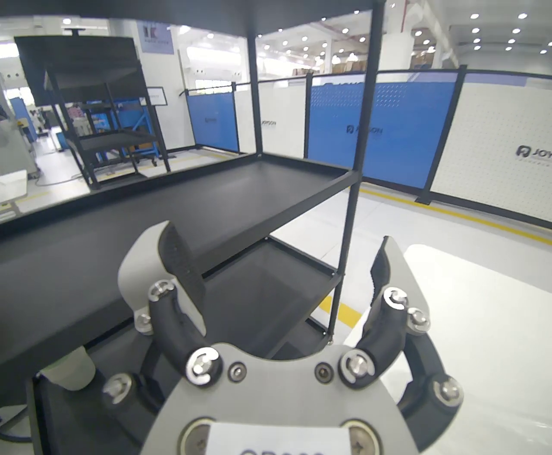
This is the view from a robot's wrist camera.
Question: Depth of the black metal shelf rack at (259,194) from the viewer in centimetres? Tell me briefly.
Answer: 41.0 cm or so.

Question: i need the depth for point (311,307)
Answer in centimetres. Tell me briefly.
Answer: Its depth is about 59.4 cm.

Question: What's the depth of point (345,252) in this frame in centimetres? Tell me briefly.
Answer: Depth: 62.4 cm.

Question: the depth at point (296,285) in centimetres? Tell me briefly.
Answer: Somewhere near 66.6 cm.

Question: Let me know the depth of point (398,155). Answer in centimetres. Tell me briefly.
Answer: 203.3 cm from the camera.

